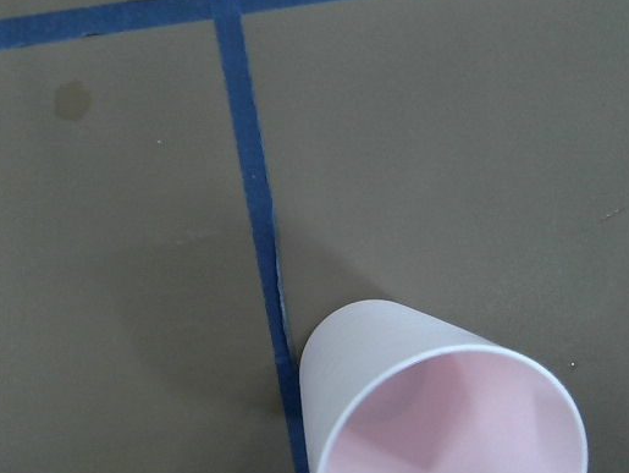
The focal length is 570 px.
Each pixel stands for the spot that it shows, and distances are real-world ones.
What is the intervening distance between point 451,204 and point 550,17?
82mm

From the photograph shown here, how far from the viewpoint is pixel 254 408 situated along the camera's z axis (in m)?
0.229

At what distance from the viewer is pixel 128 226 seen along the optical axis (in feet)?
0.686

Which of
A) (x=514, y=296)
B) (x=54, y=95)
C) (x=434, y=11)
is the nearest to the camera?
(x=54, y=95)

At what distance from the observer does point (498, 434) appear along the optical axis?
8.04 inches

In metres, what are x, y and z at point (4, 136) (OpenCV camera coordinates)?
(-0.110, -0.036, 0.196)

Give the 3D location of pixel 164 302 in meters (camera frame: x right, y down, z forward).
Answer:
(-0.058, 0.025, 0.216)

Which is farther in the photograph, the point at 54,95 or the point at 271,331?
the point at 271,331

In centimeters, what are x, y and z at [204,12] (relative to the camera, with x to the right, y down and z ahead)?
(-3.9, -8.0, 20.3)

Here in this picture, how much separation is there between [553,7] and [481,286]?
113 millimetres

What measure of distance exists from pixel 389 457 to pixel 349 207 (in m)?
0.101

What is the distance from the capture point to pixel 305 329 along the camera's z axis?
8.99 inches

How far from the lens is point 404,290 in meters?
0.234

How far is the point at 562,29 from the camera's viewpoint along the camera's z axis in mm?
229

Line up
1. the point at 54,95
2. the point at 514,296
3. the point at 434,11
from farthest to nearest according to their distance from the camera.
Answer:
1. the point at 514,296
2. the point at 434,11
3. the point at 54,95

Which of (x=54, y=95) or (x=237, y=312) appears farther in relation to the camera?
(x=237, y=312)

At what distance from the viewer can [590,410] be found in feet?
0.849

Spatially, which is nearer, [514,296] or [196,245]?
[196,245]

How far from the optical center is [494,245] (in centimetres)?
23.8

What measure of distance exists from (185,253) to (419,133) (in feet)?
0.335

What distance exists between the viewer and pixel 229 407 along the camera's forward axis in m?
0.227

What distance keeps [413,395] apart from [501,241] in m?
0.073

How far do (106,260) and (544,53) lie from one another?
0.617 feet
